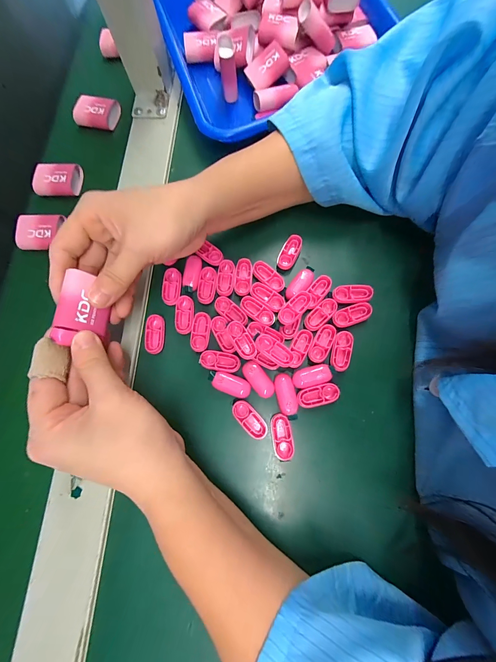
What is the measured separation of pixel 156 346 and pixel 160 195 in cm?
11.8

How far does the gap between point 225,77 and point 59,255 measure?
0.26 metres

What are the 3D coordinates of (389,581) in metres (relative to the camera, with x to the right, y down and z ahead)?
(0.099, 0.174, 0.191)

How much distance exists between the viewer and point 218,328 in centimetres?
23.9

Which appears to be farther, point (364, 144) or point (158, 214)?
point (364, 144)

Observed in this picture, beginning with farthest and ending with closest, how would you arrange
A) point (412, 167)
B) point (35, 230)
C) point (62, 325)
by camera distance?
point (35, 230)
point (412, 167)
point (62, 325)

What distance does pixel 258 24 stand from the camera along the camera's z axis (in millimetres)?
303

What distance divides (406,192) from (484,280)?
0.313ft

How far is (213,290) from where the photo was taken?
0.25 m

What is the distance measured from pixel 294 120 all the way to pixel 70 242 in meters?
0.19

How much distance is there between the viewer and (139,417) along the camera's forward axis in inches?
6.48

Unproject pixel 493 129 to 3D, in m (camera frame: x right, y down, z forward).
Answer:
(0.135, -0.111, 0.151)

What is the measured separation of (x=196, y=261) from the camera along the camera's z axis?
254 millimetres

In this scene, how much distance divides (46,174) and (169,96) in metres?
0.16

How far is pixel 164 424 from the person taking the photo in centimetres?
17.4

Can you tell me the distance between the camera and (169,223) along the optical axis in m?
0.19

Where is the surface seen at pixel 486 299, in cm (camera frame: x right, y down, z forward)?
(15.7, -2.1, 18.0)

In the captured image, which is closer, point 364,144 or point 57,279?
point 57,279

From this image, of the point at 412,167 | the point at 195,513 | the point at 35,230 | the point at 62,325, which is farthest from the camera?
the point at 35,230

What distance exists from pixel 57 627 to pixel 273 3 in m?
0.86

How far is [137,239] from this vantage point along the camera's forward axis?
185 mm

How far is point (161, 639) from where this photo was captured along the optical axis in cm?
26.2

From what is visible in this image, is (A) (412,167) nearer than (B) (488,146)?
No
